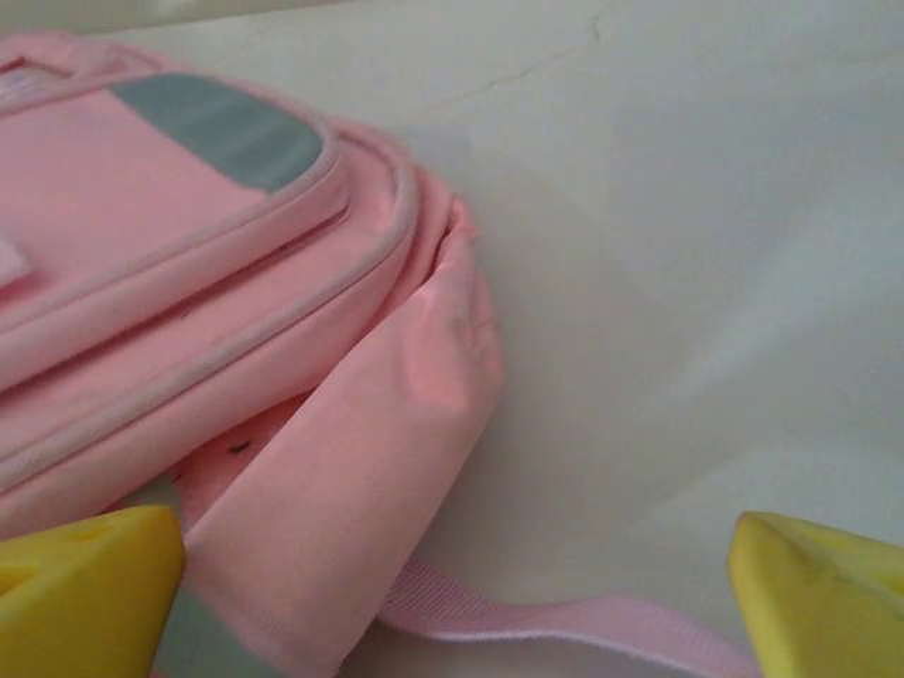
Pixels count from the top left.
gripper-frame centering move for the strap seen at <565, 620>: Right by 25 millimetres / down by 43 millimetres.
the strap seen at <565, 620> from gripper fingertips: 52 millimetres.
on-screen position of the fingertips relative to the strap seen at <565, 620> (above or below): Above.
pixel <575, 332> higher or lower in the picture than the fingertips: Higher.
